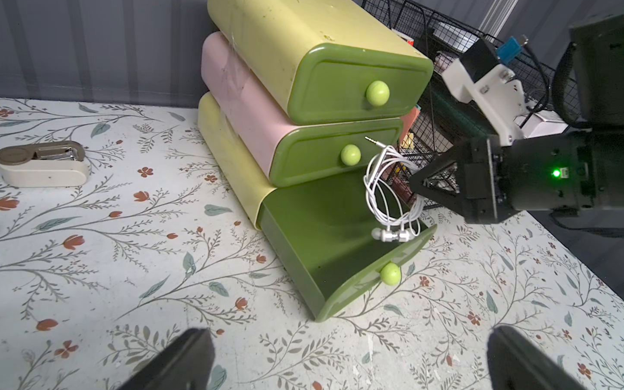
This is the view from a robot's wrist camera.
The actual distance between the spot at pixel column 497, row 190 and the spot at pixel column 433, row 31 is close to 52.6 cm.
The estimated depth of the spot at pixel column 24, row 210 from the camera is 31.5 cm.
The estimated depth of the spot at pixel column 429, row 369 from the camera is 31.0 cm.
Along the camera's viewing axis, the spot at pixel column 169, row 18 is 44.1 cm out.
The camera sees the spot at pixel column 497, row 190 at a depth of 21.6 cm.
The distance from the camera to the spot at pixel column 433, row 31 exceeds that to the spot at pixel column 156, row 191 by 22.6 cm.
